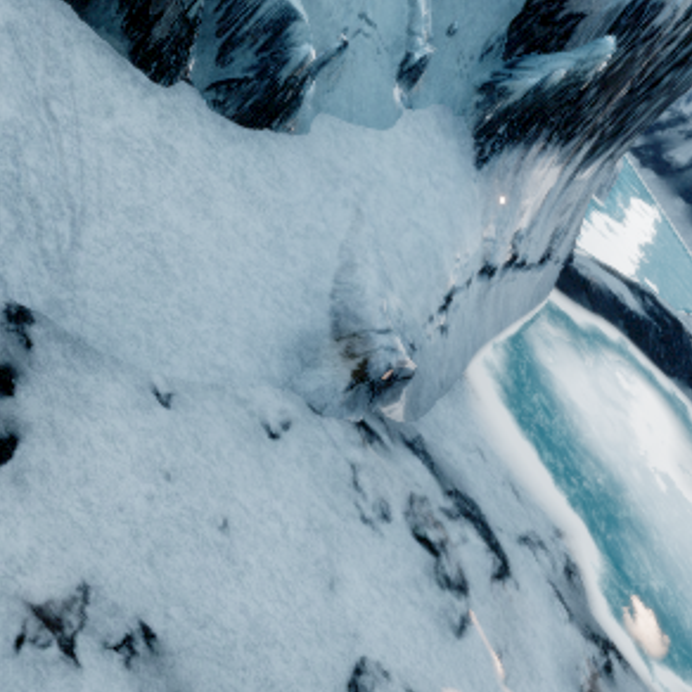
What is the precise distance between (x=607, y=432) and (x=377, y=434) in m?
9.34

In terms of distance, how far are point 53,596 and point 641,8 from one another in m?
11.8

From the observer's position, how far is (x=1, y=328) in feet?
16.9

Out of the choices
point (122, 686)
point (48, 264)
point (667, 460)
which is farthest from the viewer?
point (667, 460)

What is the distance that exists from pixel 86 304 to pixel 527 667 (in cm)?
587

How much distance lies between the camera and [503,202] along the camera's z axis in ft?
42.6

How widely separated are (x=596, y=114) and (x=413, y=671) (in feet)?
33.8

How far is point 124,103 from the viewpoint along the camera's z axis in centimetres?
679

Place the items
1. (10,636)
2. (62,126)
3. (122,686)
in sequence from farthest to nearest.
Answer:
(62,126) → (122,686) → (10,636)

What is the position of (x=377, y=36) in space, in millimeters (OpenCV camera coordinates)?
(263, -3610, 10018)

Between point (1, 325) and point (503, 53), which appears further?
point (503, 53)

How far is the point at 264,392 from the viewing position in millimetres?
7196

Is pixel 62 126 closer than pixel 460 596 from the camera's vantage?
Yes

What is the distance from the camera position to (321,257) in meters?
8.63

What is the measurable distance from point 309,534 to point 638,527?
9.77 meters

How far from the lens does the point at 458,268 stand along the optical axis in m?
11.4

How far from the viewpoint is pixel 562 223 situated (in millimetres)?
15949

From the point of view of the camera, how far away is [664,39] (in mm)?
13636

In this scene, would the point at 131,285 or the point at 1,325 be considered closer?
the point at 1,325

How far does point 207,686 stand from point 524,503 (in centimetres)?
697

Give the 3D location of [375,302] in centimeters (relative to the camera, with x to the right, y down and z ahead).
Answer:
(26, -43, 896)

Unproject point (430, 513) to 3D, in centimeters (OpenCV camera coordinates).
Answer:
(85, 182, 816)

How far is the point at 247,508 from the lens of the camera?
621 cm
